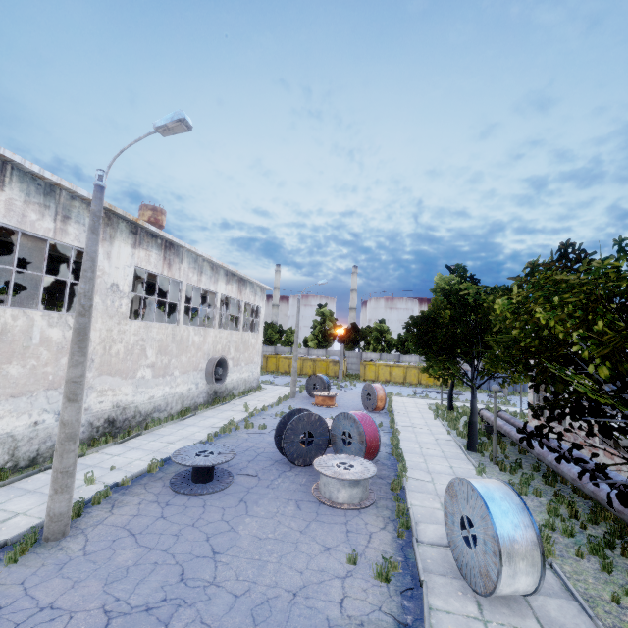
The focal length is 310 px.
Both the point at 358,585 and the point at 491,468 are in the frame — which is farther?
the point at 491,468

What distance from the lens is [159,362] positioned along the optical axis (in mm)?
16906

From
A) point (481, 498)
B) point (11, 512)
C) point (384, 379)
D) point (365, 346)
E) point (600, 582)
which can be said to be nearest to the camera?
point (481, 498)

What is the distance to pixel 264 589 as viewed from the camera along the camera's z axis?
6.19 meters

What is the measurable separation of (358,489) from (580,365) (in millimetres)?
7053

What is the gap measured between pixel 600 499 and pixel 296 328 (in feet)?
69.2

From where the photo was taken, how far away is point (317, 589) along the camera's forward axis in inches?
247

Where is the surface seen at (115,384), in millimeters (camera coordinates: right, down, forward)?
(-8963, 3165, 14164)

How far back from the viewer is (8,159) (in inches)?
378

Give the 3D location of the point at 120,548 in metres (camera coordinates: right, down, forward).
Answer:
(-4.39, 5.30, 7.11)

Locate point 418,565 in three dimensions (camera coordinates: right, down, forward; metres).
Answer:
(2.30, 5.55, 6.93)

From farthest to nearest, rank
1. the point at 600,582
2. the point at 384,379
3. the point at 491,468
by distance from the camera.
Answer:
the point at 384,379
the point at 491,468
the point at 600,582

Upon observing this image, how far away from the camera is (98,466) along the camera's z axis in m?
11.2

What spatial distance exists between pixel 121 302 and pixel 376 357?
40277mm

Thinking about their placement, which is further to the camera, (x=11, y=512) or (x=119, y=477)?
(x=119, y=477)

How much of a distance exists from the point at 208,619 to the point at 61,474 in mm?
4744

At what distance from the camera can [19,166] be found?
1000 cm

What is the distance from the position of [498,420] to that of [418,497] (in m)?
9.37

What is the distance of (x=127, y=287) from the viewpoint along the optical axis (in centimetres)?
1459

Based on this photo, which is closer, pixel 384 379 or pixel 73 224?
pixel 73 224

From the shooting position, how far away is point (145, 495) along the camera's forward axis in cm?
948

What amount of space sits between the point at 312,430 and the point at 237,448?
378 cm

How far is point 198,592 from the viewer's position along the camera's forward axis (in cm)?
603
